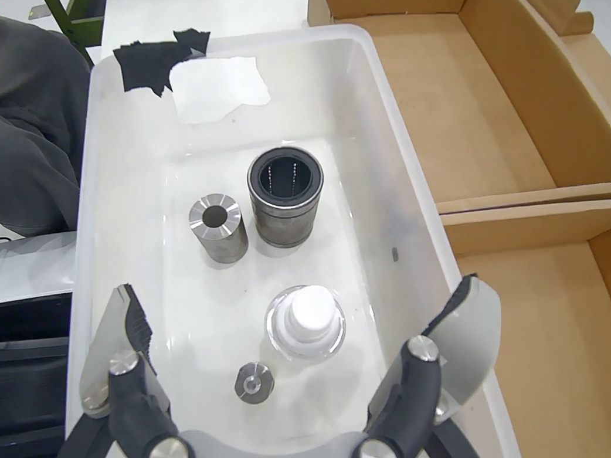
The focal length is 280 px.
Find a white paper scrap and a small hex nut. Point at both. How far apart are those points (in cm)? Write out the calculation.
White paper scrap: pixel (220, 90), depth ≈ 22.2 cm
Small hex nut: pixel (254, 384), depth ≈ 17.3 cm
Offset across the image ≈ 21.8 cm
Depth offset = 22.2 − 17.3 = 4.9 cm
Total distance = √(offset across the image² + depth offset²) = √(21.8² + 4.9²) = 22.3 cm
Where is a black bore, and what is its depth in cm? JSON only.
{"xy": [286, 200], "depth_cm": 18.6}
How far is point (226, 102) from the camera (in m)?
0.234
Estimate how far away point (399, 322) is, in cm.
19.9
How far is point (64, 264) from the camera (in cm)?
48.5
